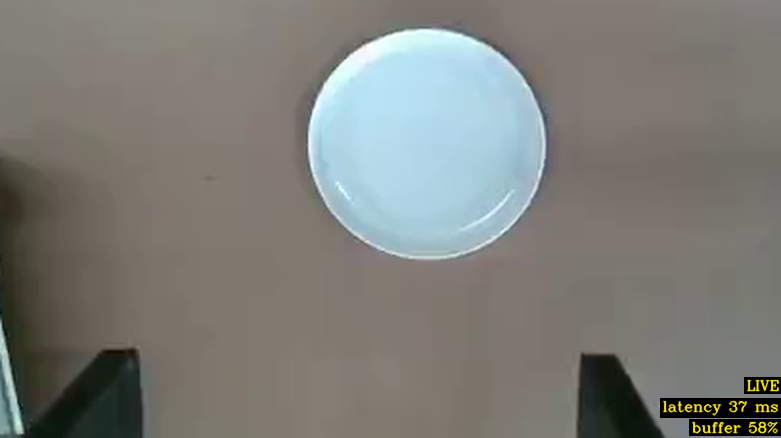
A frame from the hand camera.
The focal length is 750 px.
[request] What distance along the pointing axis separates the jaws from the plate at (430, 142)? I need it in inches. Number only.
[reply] 17.1
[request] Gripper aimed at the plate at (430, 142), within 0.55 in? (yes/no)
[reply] no
